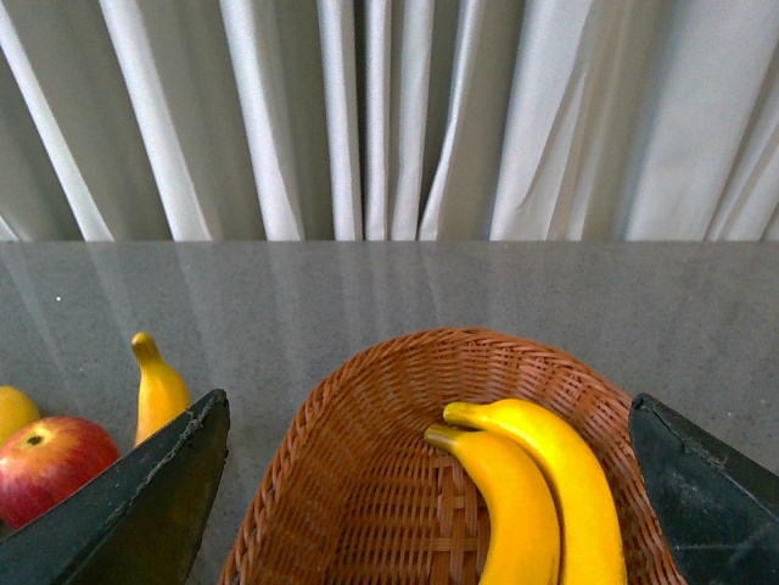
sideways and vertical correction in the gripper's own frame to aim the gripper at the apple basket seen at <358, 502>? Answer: left by 3.0 centimeters and down by 21.5 centimeters
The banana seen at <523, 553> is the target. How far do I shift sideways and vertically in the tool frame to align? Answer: right by 6.3 centimeters and down by 17.3 centimeters
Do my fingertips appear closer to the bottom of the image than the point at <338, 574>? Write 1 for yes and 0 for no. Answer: 0
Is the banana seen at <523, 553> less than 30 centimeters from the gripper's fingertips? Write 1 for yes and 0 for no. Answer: 1
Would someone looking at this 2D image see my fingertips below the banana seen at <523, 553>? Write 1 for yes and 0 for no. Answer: 0
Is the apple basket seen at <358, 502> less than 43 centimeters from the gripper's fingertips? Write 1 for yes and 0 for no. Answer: 1
